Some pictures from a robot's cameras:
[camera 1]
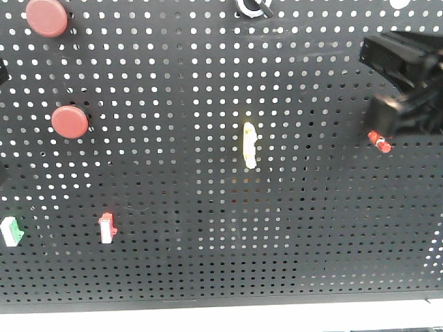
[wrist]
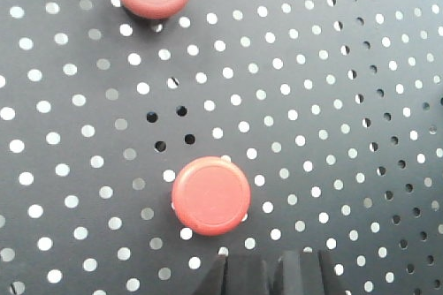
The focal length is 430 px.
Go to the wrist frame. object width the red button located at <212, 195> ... 3.9 centimeters.
